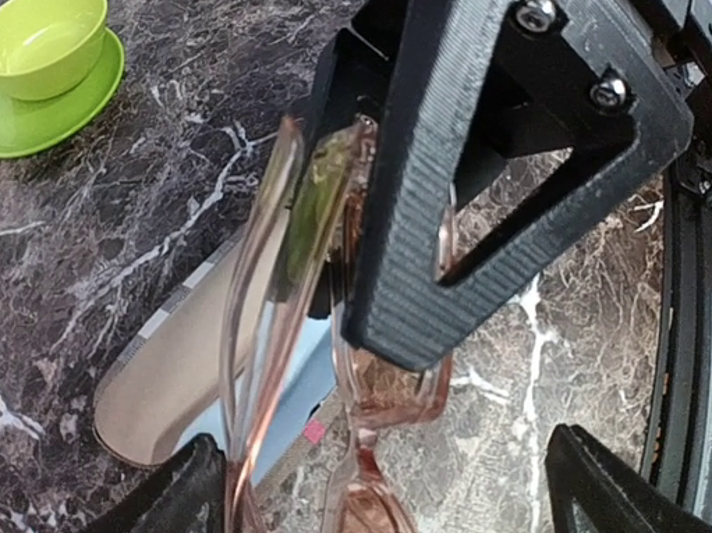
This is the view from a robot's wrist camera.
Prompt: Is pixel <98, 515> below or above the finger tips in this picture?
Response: below

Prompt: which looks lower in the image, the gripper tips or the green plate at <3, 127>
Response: the gripper tips

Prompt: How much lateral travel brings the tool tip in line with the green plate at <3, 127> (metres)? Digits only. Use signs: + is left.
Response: 0.285

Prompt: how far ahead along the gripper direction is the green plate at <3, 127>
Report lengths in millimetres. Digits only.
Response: 214

